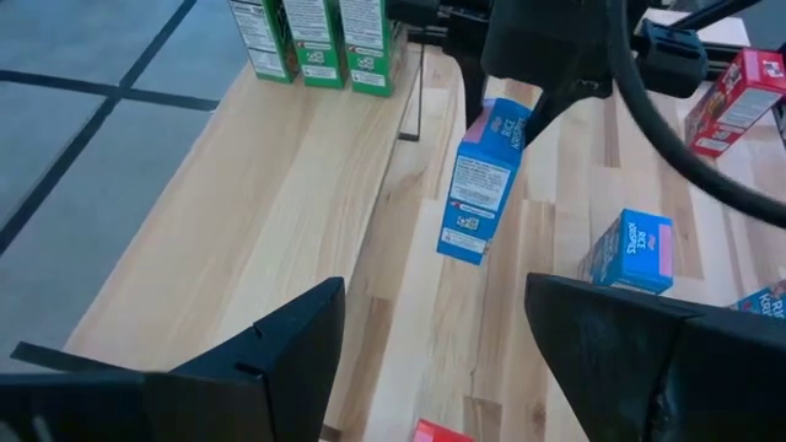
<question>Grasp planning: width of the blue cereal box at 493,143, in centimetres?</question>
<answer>4.1</answer>
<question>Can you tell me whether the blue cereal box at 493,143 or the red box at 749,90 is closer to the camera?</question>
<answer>blue cereal box</answer>
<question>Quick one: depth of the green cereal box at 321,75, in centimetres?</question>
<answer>41.9</answer>
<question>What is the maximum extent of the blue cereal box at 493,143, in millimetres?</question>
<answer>139</answer>
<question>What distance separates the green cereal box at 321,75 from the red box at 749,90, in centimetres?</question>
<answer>51.2</answer>
